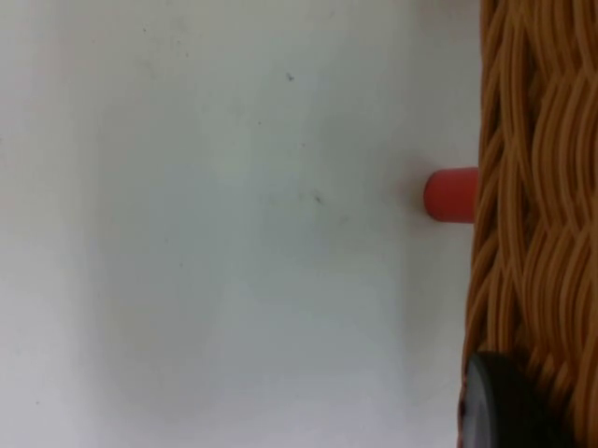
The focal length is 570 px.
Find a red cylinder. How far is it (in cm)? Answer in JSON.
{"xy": [451, 189], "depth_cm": 28.7}
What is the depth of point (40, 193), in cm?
22.7
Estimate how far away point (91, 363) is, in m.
0.237
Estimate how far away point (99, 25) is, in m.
0.235
